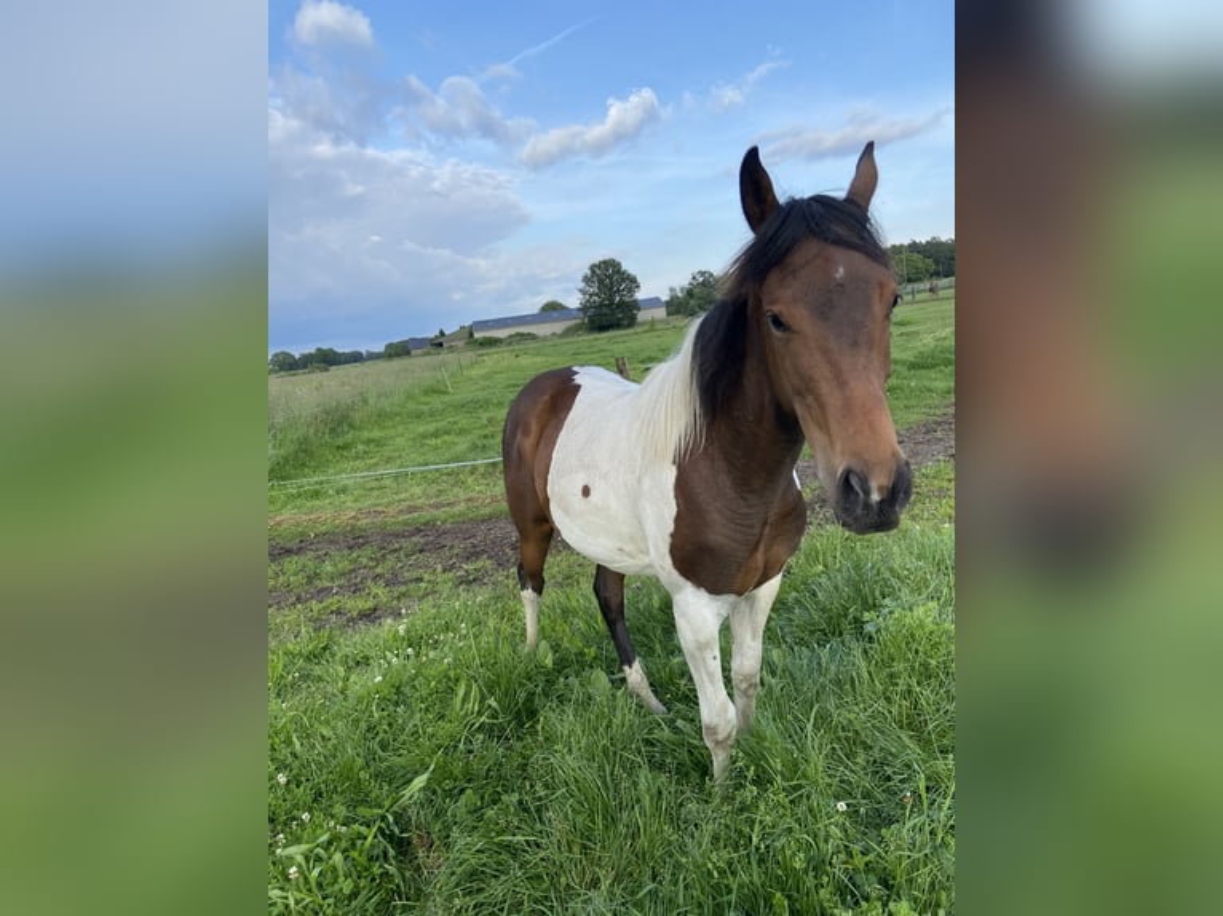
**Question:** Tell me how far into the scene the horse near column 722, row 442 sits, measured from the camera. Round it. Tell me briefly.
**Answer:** Its depth is about 160 centimetres.

